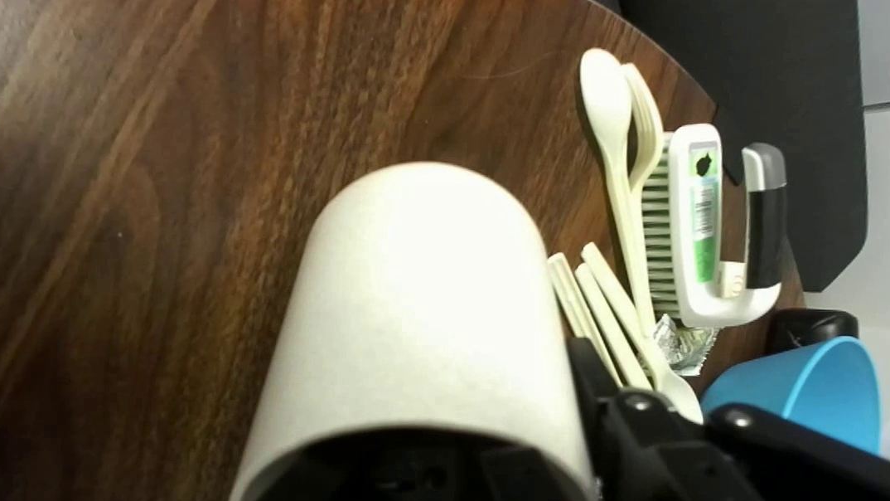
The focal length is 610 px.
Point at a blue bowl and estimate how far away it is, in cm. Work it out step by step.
Pixel: (829, 396)
Edges: (737, 365), (879, 399)
Apparent span = sqrt((879 - 737)^2 + (399 - 365)^2) = 146 px
True span: about 10.2 cm
Distance from the camera = focal length * true span / apparent span = 610 * 10.2 / 146 = 42.6 cm
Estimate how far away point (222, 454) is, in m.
0.201
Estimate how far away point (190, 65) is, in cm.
18.3
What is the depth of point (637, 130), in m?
0.313
